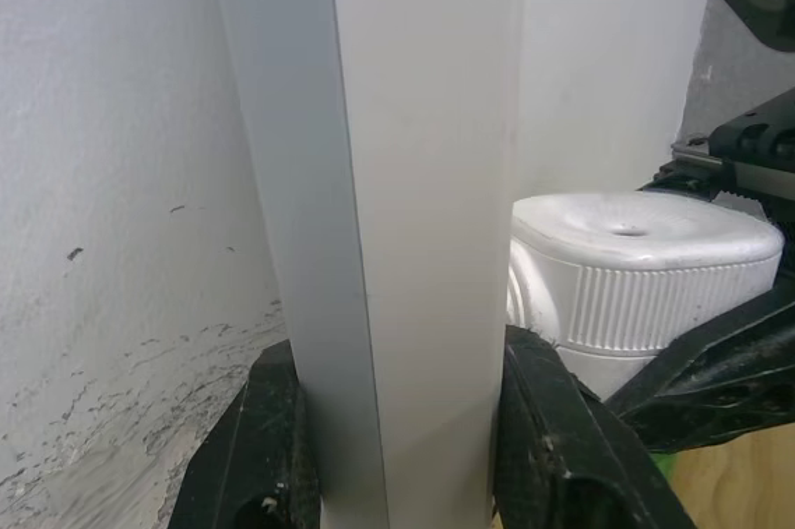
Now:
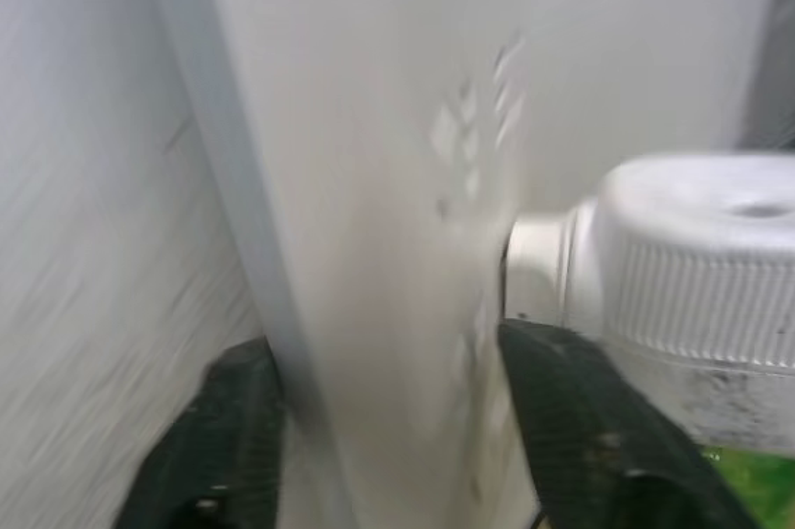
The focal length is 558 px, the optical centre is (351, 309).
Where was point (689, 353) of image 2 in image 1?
moved
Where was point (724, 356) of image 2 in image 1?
moved
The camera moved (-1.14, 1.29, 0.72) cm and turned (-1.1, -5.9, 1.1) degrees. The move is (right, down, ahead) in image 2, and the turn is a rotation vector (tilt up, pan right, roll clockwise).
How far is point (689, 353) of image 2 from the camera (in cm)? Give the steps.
Match in image 1: it moved, so can't triangulate
Depth by eye ~ 8.7 cm
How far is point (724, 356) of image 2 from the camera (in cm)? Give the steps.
Match in image 1: it moved, so can't triangulate
Depth by eye ~ 8.3 cm
